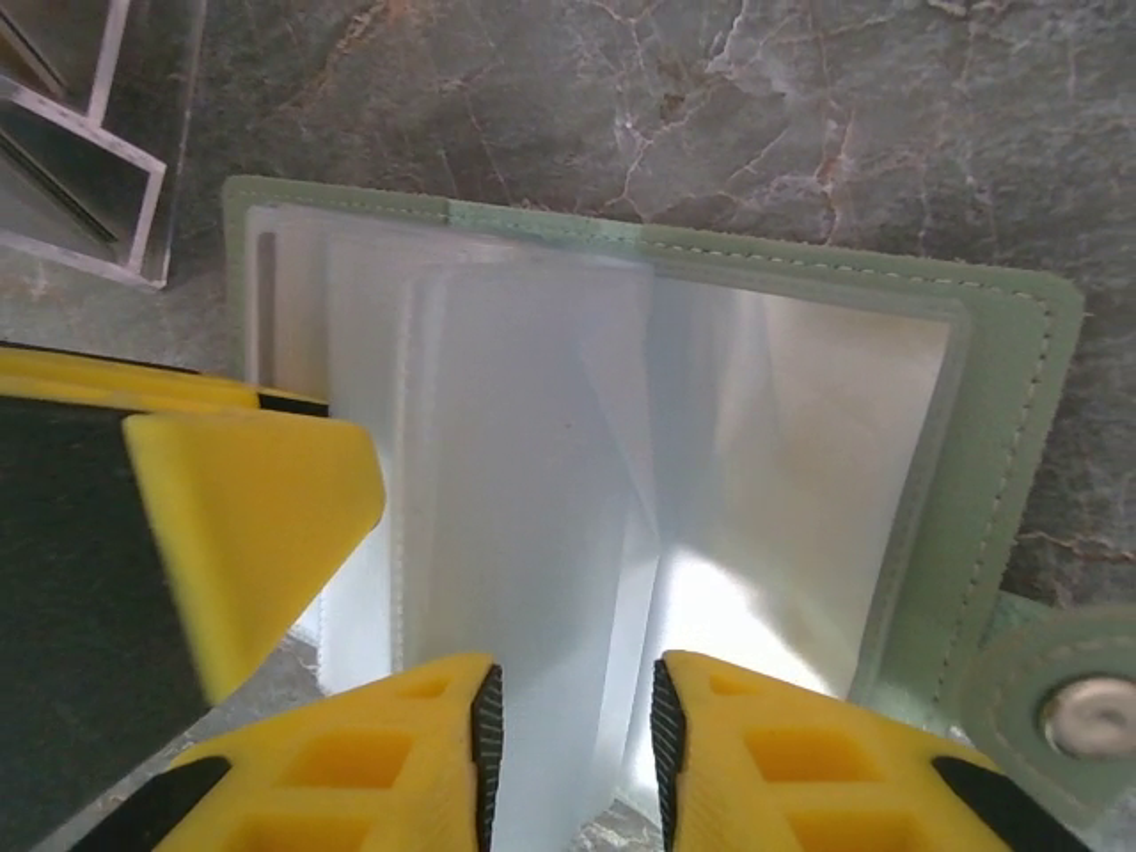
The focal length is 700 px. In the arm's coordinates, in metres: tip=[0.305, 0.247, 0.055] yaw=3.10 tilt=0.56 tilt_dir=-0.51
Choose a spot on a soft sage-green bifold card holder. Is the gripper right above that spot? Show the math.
Soft sage-green bifold card holder: pixel (748, 451)
Spot straight below the gripper: (680, 576)
Error right in the image ≈ 0.011 m
Error up in the image ≈ 0.024 m
Image right, in the arm's axes = (cos(yaw), sin(yaw)) = (cos(3.10), sin(3.10)) = (-0.999, 0.042)
Image up, in the arm's axes = (-sin(yaw), cos(yaw)) = (-0.042, -0.999)
Move = error right × image right + error up × image up = 0.011 × (-0.999, 0.042) + 0.024 × (-0.042, -0.999) = (-0.012, -0.024) m
Target = tip + move = (0.305, 0.247) + (-0.012, -0.024) = (0.293, 0.223) m
Length of the move = √((-0.012)² + (-0.024)²) = 0.027 m
Lined up (within 0.02 m)? 0.027 ≥ 0.02, so no
